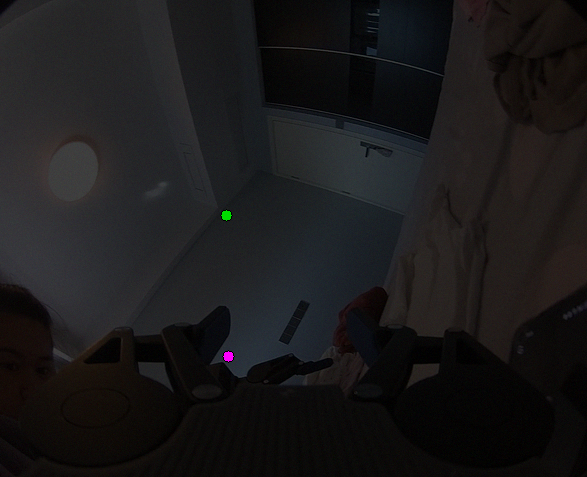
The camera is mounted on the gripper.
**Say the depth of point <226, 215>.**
3.21 m.

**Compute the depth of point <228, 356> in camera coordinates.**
2.24 m.

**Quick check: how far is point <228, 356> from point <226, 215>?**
1.66 m.

